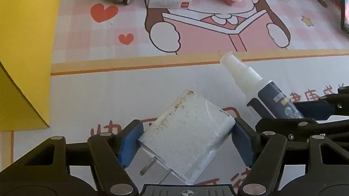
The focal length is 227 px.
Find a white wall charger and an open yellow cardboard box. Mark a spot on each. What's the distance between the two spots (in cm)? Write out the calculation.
White wall charger: pixel (188, 132), depth ≈ 13.1 cm
Open yellow cardboard box: pixel (19, 29), depth ≈ 11.4 cm
Offset in the image plane ≈ 12.5 cm
Depth offset = 13.1 - 11.4 = 1.7 cm
Straight-line distance = sqrt(offset in the image plane^2 + depth offset^2) = sqrt(12.5^2 + 1.7^2) = 12.6 cm
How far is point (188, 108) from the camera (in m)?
0.141
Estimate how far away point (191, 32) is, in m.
0.264
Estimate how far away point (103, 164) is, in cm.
7.3
